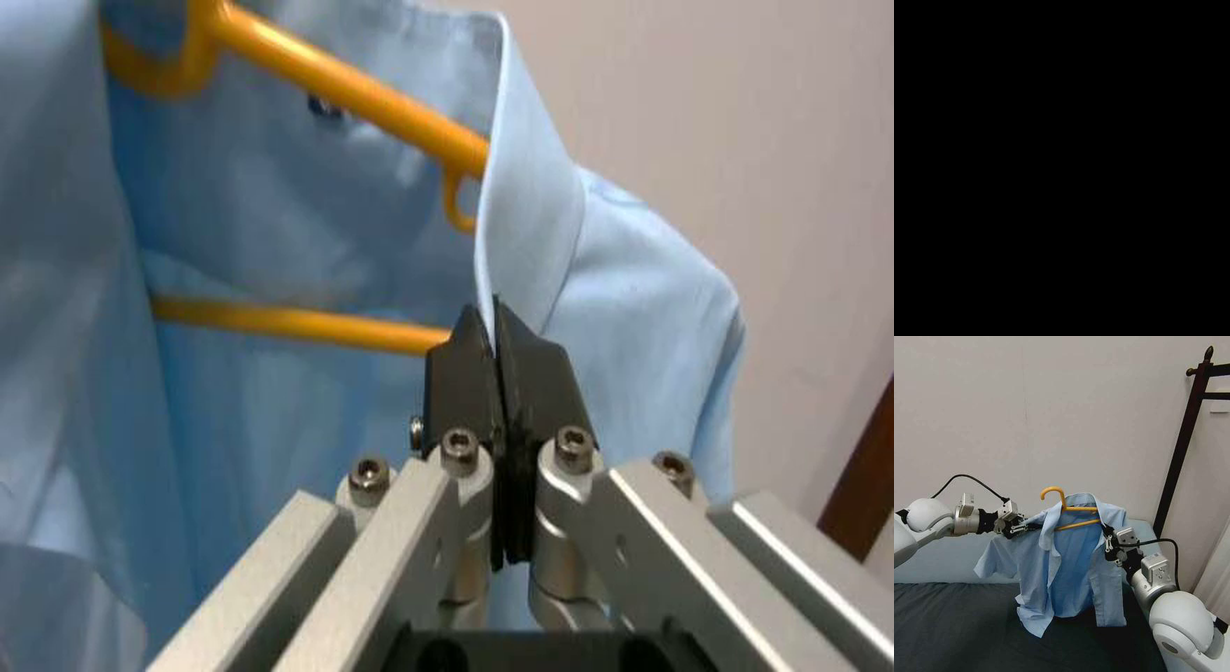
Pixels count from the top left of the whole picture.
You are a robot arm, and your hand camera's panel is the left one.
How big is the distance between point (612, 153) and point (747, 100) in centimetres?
15.2

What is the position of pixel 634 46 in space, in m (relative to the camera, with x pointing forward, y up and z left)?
(0.537, 0.261, -0.228)

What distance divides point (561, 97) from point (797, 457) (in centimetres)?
45.6

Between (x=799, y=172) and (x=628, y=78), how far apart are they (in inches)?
8.29

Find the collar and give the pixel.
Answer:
[485, 295]

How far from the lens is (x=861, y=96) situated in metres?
0.493

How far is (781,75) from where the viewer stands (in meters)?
0.506

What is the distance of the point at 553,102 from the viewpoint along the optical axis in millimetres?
567

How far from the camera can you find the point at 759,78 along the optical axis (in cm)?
51.2

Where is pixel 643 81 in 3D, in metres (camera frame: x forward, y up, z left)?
(0.540, 0.231, -0.240)

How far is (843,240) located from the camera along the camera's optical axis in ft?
1.688

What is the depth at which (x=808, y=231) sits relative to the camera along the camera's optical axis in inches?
20.53

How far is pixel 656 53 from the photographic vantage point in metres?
0.532

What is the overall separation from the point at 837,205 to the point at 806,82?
10.9cm

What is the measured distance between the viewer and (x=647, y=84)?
539 millimetres

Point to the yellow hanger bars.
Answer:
[300, 323]
